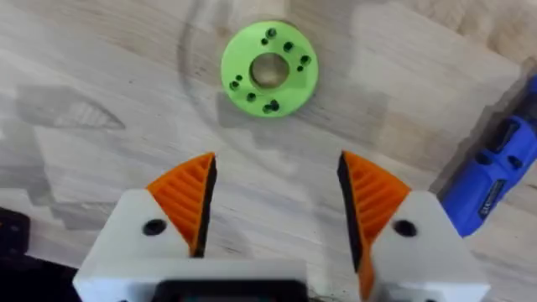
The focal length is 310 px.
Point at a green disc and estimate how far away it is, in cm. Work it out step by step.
Location: (271, 37)
Opposite edges: (221, 69), (318, 69)
Apparent size = 318 - 221 = 97 px
True size ~ 8.7 cm
Distance = focal length * true size / apparent size = 310 * 8.7 / 97 = 27.8 cm
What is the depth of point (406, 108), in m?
0.32
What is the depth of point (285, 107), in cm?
29.3
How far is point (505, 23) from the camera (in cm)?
28.2
